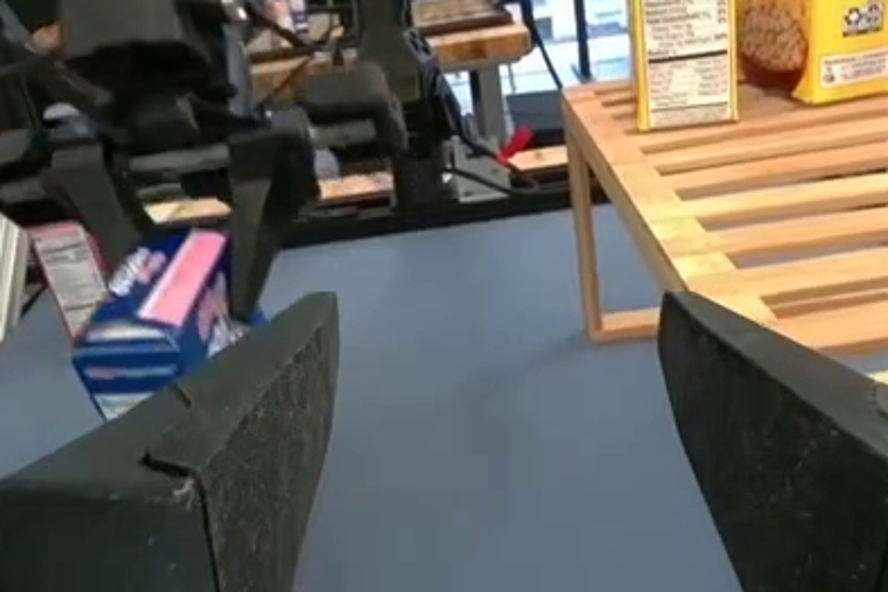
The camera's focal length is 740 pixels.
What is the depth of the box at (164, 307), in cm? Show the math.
Actual span ≈ 6.5 cm
Edges: (77, 369), (228, 263)
Span in the image = sqrt((228 - 77)^2 + (369 - 263)^2) = 184 px
Depth = focal length * actual span / span in the image = 740 * 6.5 / 184 = 26.1 cm
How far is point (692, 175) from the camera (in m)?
0.284
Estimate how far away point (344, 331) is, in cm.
54.9
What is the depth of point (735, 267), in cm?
21.6
